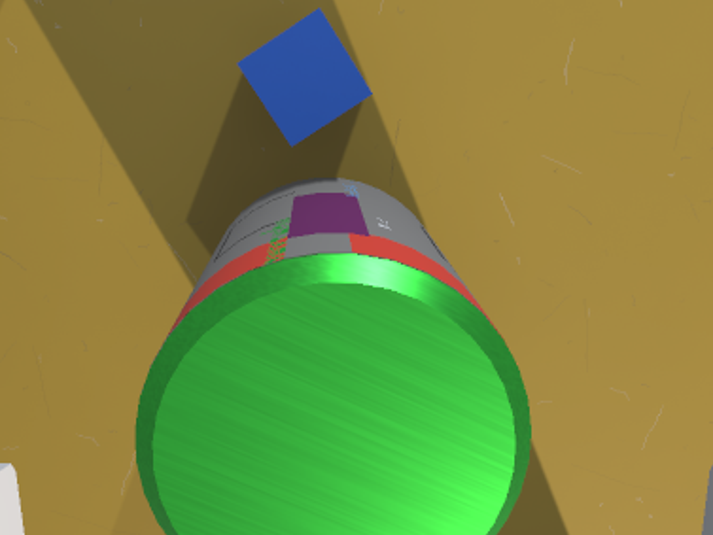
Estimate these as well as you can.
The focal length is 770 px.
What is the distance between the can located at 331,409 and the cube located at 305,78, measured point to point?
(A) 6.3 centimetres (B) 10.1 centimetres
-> B
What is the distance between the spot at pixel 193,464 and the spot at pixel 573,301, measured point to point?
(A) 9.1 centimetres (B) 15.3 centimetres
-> B
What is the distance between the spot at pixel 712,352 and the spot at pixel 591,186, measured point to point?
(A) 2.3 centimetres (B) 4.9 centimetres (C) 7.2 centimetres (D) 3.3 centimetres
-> C
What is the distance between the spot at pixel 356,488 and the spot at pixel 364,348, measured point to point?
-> 2.7 centimetres
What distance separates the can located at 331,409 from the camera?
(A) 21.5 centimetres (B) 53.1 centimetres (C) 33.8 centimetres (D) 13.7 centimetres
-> D
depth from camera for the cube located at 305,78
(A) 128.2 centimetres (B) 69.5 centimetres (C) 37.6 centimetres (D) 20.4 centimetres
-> D
